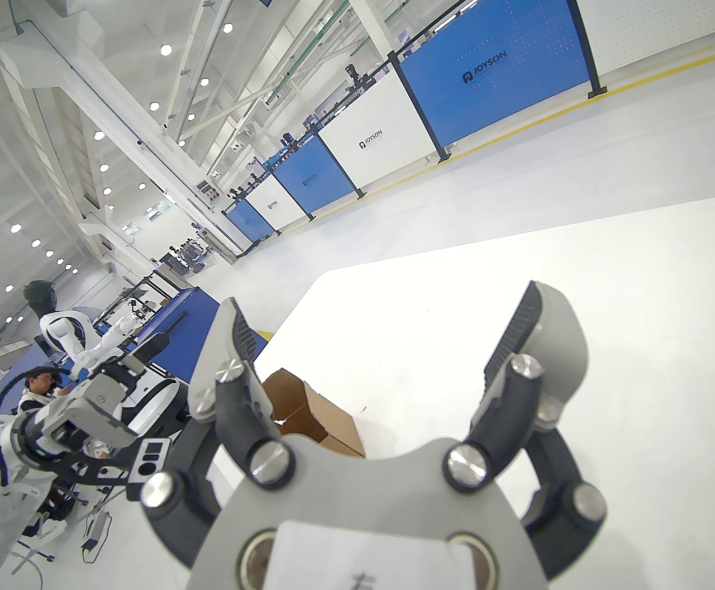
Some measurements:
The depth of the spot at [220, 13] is 3.29 m.
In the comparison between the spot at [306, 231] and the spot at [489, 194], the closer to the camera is the spot at [489, 194].
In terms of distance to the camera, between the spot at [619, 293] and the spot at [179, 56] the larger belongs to the spot at [179, 56].
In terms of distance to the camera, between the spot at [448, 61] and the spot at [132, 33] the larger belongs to the spot at [132, 33].
